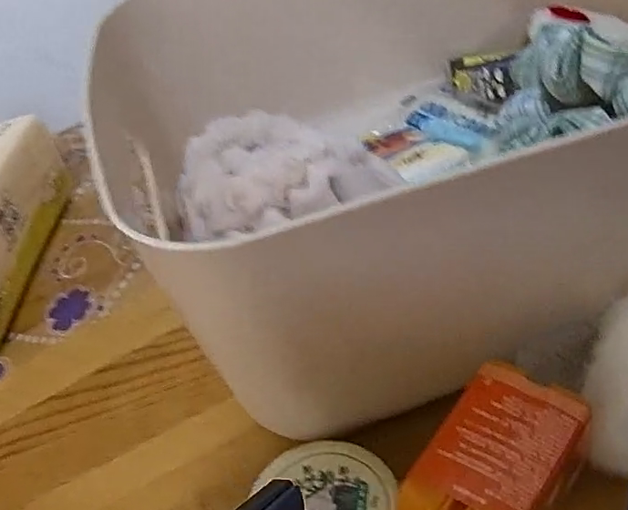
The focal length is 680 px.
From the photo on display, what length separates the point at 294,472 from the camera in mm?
222

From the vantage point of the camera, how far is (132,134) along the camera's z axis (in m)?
0.28

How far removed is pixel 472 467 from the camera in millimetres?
176

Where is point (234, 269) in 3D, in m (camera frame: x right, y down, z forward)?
(-0.019, 0.003, 0.163)

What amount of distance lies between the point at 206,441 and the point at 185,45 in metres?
0.18

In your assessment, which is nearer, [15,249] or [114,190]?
[114,190]

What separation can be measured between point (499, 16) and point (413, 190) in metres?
0.25

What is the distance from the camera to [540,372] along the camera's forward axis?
0.711 feet

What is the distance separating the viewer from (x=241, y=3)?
315 mm

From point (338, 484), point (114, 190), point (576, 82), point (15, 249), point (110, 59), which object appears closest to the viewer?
point (114, 190)

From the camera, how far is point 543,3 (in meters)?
0.36

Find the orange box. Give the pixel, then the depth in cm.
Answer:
(489, 463), 17.5 cm

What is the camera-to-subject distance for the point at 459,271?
0.603 feet

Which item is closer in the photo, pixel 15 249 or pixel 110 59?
pixel 110 59

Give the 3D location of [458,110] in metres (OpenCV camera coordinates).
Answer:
(0.069, -0.072, 0.327)

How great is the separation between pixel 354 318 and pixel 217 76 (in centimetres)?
19.0

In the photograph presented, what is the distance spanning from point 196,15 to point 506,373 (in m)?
0.22

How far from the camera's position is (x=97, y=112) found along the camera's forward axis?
231mm
